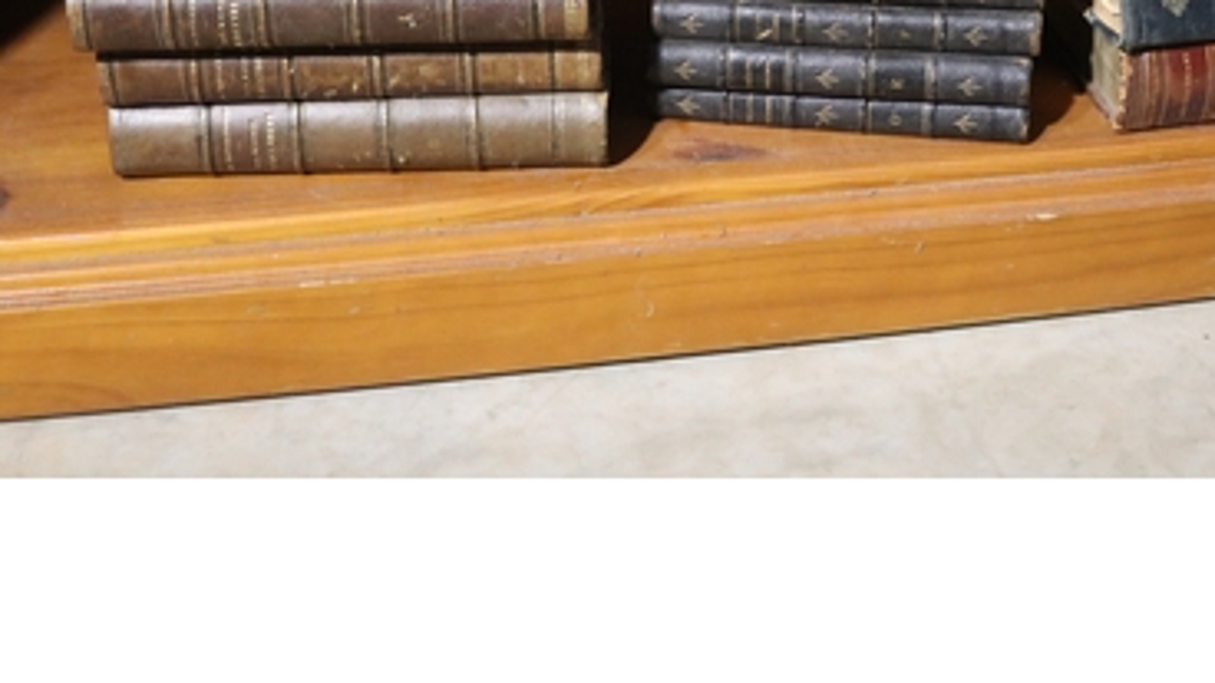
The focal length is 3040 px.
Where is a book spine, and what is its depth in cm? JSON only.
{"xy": [325, 8], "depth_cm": 131.1}
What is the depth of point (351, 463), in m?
1.301
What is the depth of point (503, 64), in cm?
134.1
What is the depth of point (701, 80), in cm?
139.5
